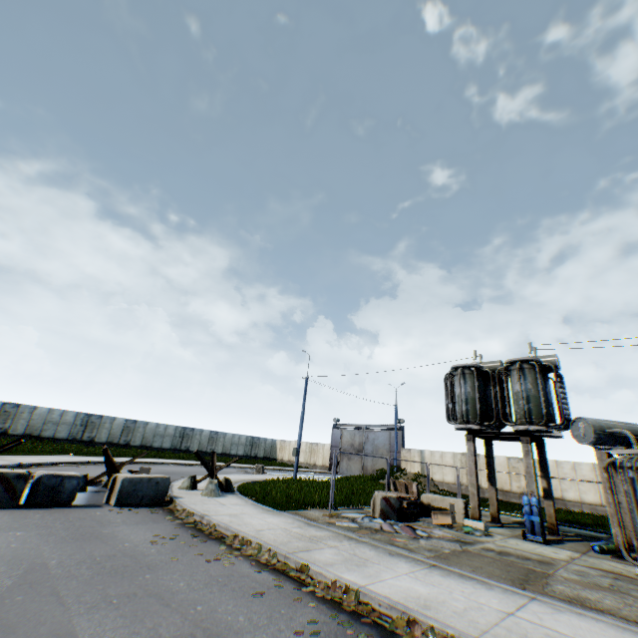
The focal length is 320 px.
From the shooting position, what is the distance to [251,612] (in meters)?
4.58

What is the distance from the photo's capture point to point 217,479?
46.5ft

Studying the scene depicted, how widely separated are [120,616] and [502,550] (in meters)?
9.77

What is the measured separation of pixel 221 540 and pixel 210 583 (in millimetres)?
2651

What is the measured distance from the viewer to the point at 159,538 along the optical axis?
7.38m

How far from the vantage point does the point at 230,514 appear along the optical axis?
31.9 feet

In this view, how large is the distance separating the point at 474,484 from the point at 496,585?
7.86 metres

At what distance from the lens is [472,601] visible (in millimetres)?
5324

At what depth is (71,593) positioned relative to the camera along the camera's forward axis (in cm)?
452

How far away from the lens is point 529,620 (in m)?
4.87

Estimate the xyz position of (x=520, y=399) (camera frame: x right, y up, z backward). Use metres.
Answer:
(8.05, -3.20, -12.72)

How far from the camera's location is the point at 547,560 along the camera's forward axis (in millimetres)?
8633

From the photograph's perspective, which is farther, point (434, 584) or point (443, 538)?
point (443, 538)

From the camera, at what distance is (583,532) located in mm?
14383

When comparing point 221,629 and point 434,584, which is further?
point 434,584

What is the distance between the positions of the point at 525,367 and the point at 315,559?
11.4 meters

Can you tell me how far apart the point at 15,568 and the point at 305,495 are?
10022mm

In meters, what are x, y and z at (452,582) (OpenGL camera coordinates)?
(2.55, -5.05, -6.11)

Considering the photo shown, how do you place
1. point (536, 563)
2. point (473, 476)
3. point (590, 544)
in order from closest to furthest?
point (536, 563) → point (590, 544) → point (473, 476)

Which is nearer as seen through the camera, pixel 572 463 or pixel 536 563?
pixel 536 563

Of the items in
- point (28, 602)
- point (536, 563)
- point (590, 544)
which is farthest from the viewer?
point (590, 544)

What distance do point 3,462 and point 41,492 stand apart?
398 inches

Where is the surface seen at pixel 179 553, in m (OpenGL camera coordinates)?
(-2.87, -4.84, -6.57)
